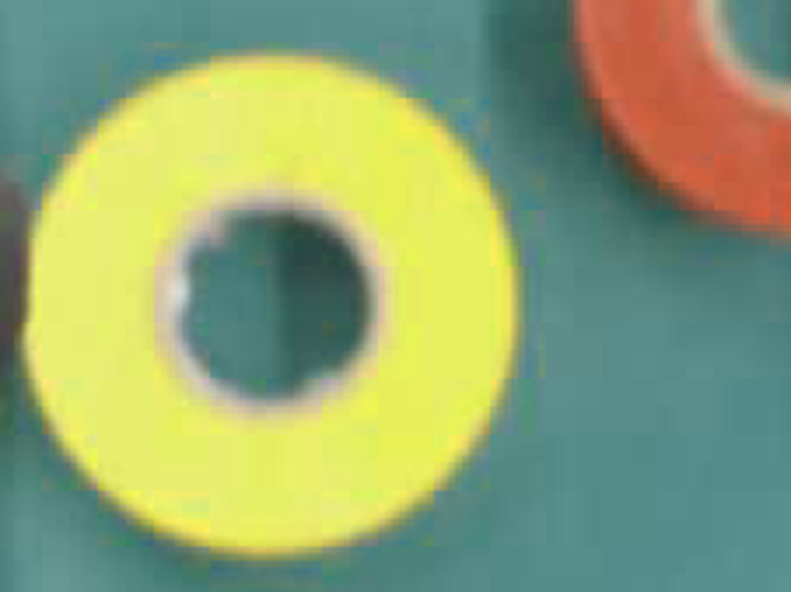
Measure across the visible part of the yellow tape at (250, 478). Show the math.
Physical size ≈ 7.8 cm
Opposite edges: (271, 57), (271, 555)
Apparent size = 555 - 57 = 498 px
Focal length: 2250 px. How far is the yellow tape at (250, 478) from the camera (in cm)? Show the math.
Distance = focal length × physical size / apparent size = 2250 × 7.8 / 498 = 35.2 cm
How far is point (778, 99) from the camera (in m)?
0.36
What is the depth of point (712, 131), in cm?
35.6
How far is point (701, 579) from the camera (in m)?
0.37
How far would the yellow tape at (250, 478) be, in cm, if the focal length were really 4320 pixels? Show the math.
Distance = focal length × physical size / apparent size = 4320 × 7.8 / 498 = 67.7 cm
